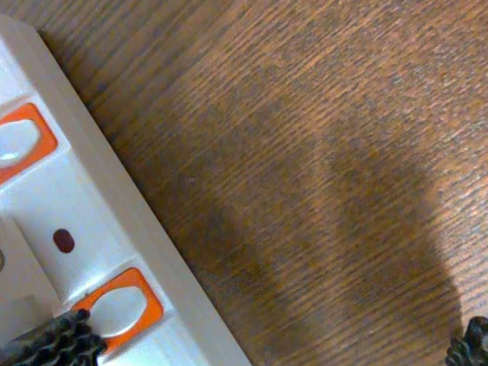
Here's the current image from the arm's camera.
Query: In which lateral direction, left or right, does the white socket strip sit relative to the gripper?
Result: Left for the white socket strip.
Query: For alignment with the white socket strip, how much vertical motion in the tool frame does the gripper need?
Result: Around 1.0 cm down, I think.
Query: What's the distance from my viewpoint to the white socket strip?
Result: Maybe 9.8 cm.
